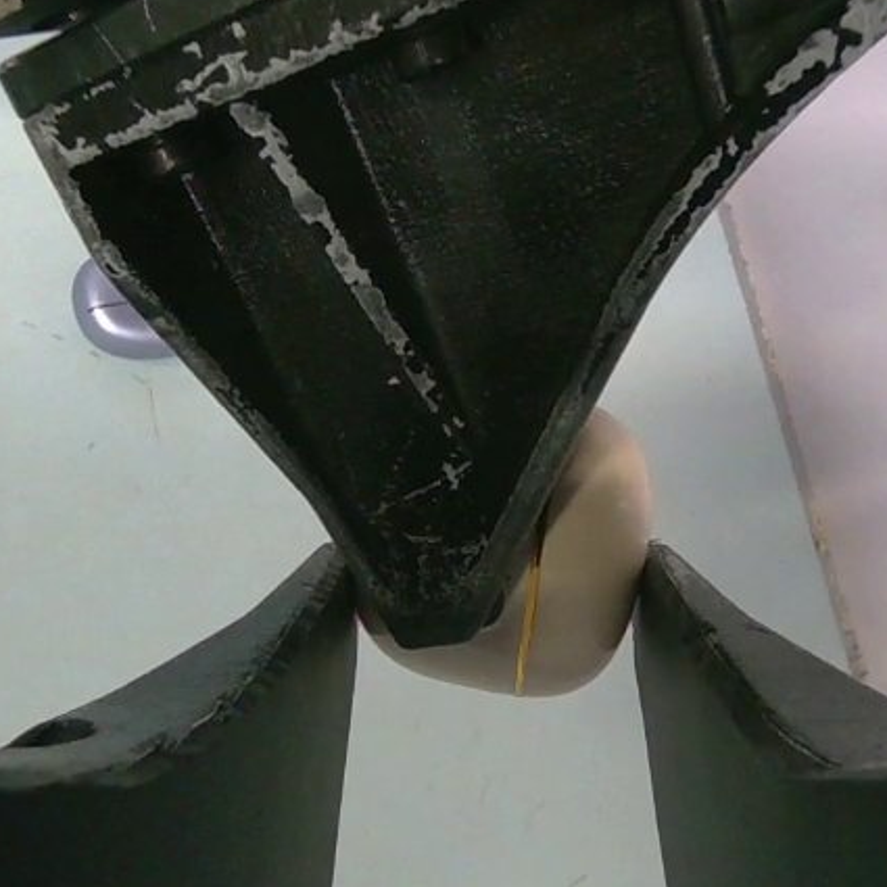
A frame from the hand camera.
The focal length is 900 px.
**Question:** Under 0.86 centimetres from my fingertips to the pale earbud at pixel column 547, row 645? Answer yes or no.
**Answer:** No

